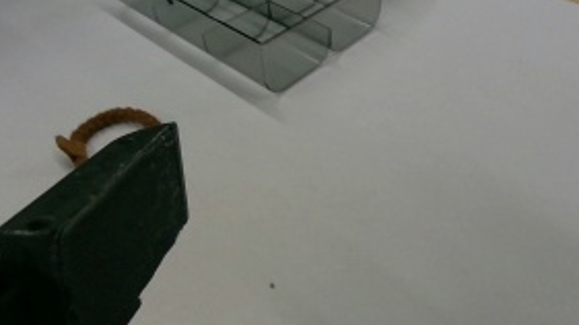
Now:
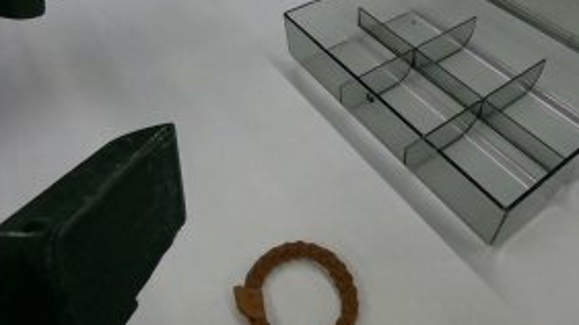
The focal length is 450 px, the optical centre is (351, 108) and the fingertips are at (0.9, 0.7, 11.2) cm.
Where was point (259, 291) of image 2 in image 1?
[83, 144]
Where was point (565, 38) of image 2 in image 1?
out of view
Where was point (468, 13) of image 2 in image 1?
out of view
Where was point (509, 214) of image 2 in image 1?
[267, 49]
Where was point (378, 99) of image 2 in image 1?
out of view
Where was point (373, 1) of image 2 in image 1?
out of view
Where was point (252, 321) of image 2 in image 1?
[74, 159]
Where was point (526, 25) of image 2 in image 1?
out of view
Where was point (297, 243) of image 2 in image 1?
[118, 109]
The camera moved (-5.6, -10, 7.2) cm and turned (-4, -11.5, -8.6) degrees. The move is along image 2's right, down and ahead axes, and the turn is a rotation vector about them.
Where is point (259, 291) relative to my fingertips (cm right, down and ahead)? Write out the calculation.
Match in image 1: (83, 144)
Lens distortion: small
Without the rotation = (83, 144) rotated by (4, 11.5, 8.6) degrees = (194, 80)
Shift in y = 80 - 291 = -211 px
Pixels from centre = 80 - 108 = -28 px
Depth = (focal length * move down - pixels from centre * move ahead) / shift = (450 * (-10) - (-28) * 7.2) / (-211) = (-4500 - (-201.6)) / (-211) = -4298.4 / (-211) = 20.4 cm
Right of the camera = (x - centre x) * depth / focal length = (259 - 351) * 20.4 / 450 = -4.2 cm
Down from the camera = (y - centre y) * depth / focal length = (291 - 108) * 20.4 / 450 = 8.3 cm
From the fingertips = (right, down, depth) - fingertips = (-4.2, 8.3, 20.4) - (0.9, 0.7, 11.2) = (-5.1, 7.6, 9.2) cm
Is that point where the fingertips would close? no
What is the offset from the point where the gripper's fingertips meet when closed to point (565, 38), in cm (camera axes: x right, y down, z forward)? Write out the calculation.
Match in image 1: out of view, so can't triangulate
Estimated depth ~ 27.4 cm
Right of the camera = (x - centre x) * depth / focal length = (565 - 351) * 27.4 / 450 = 13.0 cm
Down from the camera = (y - centre y) * depth / focal length = (38 - 108) * 27.4 / 450 = -4.3 cm
From the fingertips = (right, down, depth) - fingertips = (13.0, -4.3, 27.4) - (0.9, 0.7, 11.2) = (12.1, -5.0, 16.2) cm
Is that point where the fingertips would close? no
